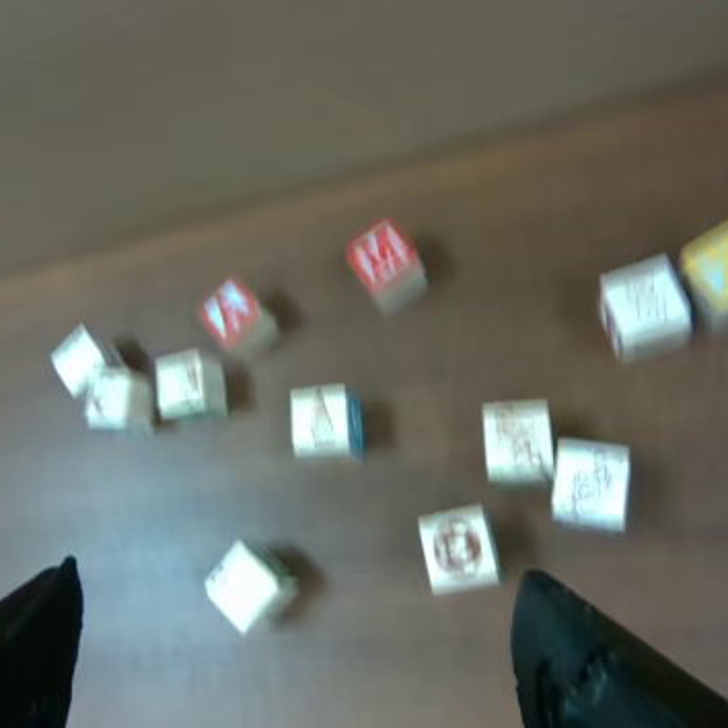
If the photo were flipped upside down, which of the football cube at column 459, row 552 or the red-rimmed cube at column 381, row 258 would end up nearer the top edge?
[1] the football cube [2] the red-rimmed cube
[1]
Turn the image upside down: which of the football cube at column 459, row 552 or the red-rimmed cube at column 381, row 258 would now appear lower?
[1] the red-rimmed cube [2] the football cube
[1]
